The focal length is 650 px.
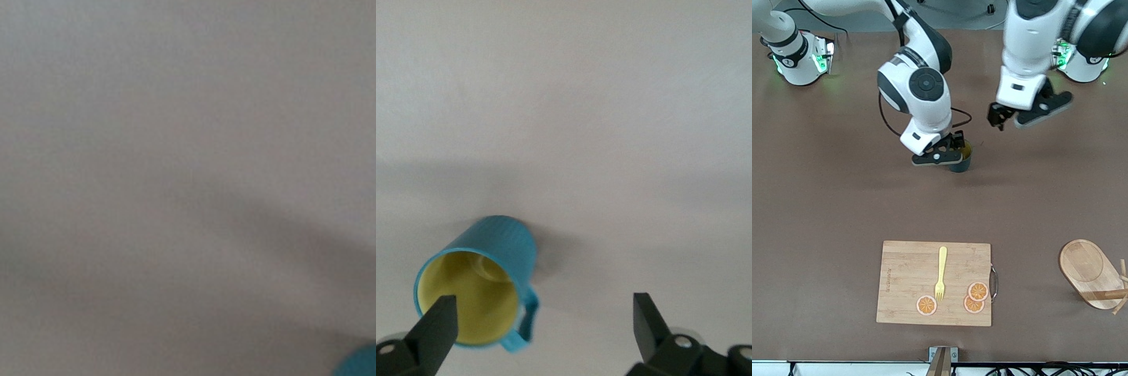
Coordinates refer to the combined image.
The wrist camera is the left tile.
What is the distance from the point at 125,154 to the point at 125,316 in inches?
4.55

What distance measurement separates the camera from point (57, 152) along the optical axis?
0.467 metres

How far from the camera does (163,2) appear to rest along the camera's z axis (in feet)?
1.498

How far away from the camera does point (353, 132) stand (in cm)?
44.1

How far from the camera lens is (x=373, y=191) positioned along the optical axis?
1.441 feet

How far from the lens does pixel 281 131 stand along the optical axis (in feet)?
1.467

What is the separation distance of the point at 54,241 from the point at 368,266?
223 mm

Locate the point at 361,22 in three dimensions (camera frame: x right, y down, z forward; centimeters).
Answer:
(11.6, -11.0, 44.0)

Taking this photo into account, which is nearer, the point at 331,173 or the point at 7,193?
the point at 331,173

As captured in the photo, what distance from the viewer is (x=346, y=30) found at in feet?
1.447

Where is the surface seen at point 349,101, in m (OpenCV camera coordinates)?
(0.110, -0.058, 0.441)

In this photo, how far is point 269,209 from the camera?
448 mm

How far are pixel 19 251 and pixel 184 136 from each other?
0.480ft

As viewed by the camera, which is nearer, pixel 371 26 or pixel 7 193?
pixel 371 26

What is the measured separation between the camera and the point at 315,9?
0.444m

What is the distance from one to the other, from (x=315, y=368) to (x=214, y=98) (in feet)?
0.661

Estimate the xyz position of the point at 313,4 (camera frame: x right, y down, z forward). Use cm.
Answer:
(8.4, -12.3, 44.4)

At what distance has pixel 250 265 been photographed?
45.0 cm

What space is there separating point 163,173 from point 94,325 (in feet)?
0.396

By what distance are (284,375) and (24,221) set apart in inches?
8.53
